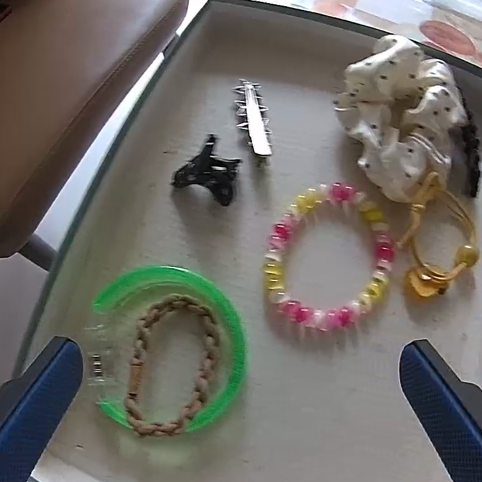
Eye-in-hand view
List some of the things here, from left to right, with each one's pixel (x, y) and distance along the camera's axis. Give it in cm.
green plastic ring: [127, 284], 16.7 cm
black hair claw clip: [219, 175], 18.3 cm
silver hair clip: [253, 121], 20.3 cm
pink yellow bead bracelet: [283, 230], 17.8 cm
yellow hair tie: [423, 280], 17.0 cm

